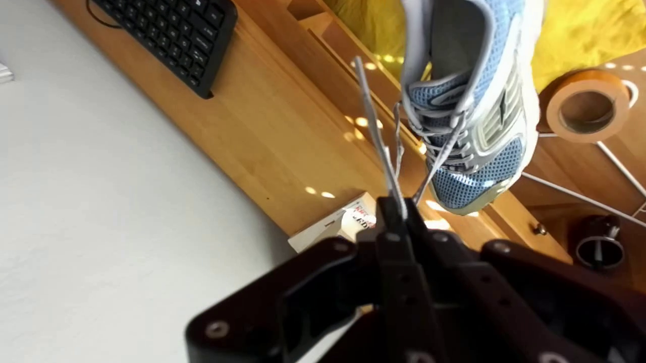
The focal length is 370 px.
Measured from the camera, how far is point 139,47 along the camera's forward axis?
0.532 metres

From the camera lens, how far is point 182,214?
56.0cm

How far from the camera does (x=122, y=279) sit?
477mm

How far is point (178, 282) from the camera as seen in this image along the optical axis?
513mm

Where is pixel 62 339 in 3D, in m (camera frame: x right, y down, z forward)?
(-0.294, 0.177, 0.416)

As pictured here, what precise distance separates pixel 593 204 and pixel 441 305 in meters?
0.827

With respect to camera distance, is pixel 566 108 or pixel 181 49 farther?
pixel 566 108

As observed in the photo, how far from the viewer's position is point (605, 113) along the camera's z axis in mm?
649

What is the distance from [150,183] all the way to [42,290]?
0.188 m

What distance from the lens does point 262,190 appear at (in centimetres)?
57.8

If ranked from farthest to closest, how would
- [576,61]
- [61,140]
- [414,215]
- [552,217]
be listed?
[552,217], [576,61], [61,140], [414,215]

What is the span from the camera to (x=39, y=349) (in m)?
0.401

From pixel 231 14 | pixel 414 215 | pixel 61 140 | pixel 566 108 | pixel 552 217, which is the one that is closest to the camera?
pixel 414 215

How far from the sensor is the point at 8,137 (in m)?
0.480

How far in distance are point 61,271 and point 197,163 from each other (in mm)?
240

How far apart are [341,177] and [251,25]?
0.214 m

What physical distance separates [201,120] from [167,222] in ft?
0.521

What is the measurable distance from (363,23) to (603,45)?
1.270 feet

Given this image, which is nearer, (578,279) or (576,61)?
(578,279)

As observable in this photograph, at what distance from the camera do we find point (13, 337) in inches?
15.53

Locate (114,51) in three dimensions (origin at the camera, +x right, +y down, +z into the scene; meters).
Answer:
(-0.321, -0.200, 0.566)

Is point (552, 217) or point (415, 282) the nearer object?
point (415, 282)

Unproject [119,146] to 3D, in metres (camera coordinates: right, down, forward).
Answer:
(-0.306, -0.053, 0.554)
